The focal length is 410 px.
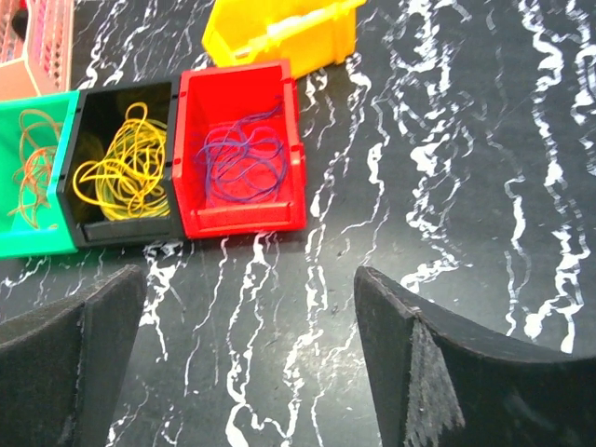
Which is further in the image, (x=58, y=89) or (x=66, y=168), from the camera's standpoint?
(x=58, y=89)

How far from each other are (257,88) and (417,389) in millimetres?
415

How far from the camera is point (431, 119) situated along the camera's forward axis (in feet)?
1.558

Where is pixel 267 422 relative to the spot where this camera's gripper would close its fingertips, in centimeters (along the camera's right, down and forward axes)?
(-0.7, 15.2, 19.5)

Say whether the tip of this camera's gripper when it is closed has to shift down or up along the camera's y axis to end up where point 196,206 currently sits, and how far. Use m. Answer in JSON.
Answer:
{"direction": "up", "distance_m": 0.037}

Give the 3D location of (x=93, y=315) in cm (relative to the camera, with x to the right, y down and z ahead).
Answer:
(-5.4, 2.4, 10.2)

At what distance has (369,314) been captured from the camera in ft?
0.428

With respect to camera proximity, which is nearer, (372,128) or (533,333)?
(533,333)

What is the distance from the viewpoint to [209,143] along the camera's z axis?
0.472m

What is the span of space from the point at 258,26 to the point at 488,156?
34.1cm

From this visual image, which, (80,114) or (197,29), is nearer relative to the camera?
(80,114)

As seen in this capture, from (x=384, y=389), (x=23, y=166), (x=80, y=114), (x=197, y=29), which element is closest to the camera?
(x=384, y=389)

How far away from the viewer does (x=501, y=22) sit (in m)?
0.535

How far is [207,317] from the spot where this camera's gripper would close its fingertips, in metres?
0.263

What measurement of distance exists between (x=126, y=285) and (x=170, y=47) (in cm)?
55.0

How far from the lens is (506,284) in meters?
0.380

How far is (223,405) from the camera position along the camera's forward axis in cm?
35.2

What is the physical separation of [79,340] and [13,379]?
2.6cm

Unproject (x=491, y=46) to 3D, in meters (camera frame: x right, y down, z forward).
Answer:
(0.238, -0.220, 0.517)

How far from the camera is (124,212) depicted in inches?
17.04

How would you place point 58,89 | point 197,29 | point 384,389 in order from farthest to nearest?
point 197,29 → point 58,89 → point 384,389

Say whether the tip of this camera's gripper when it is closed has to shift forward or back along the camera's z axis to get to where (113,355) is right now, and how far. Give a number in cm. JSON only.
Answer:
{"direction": "back", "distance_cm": 3.3}

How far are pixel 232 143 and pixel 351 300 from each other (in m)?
0.227

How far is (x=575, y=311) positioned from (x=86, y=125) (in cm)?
51.3

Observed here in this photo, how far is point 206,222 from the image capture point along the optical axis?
1.291 ft

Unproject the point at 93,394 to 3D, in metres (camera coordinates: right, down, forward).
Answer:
(-0.054, 0.045, 0.102)

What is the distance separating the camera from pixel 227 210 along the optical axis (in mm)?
389
